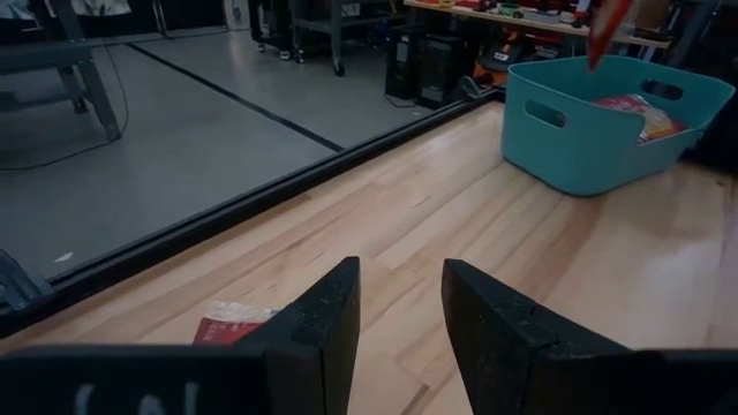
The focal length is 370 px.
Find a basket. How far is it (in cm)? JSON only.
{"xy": [570, 138], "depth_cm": 42.9}
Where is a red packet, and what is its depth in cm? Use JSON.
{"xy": [232, 318], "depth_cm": 28.3}
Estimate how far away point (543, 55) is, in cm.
248.8
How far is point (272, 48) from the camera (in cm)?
429.8
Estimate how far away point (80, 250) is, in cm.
144.0
